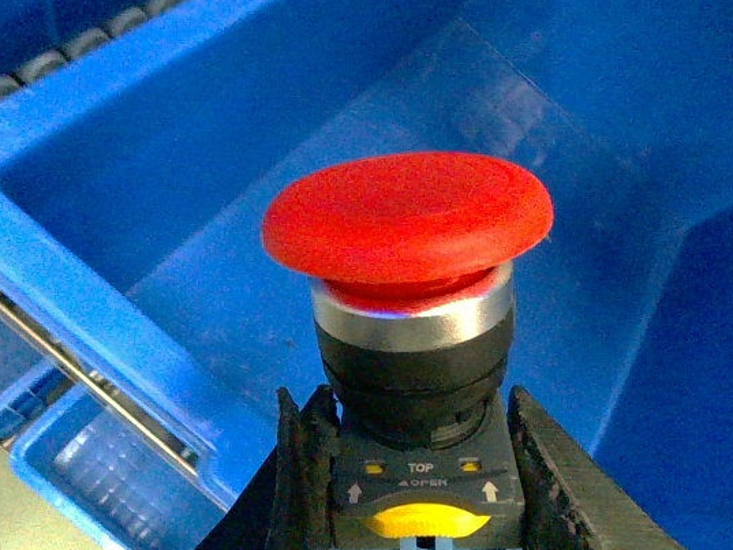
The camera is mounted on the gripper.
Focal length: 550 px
The distance from the camera to the surface at <331, 156> is 41 centimetres.
Between the surface at <389, 366> and the surface at <560, 411>, the one that comes first in depth is the surface at <389, 366>.
Relative to the camera, the surface at <494, 455> sits at a depth of 8 centimetres.
The surface at <55, 51> is at a depth of 39 centimetres.
Comparing the surface at <90, 97> with the surface at <362, 89>, the nearer to the camera is the surface at <90, 97>.
Taking depth into account, the surface at <90, 97> and the surface at <362, 89> are 28 centimetres apart.
The vector from the surface at <560, 411> to the surface at <494, 455> has a length of 34 centimetres.
The direct distance between the surface at <331, 156> and the surface at <389, 366> works out to 35 centimetres.
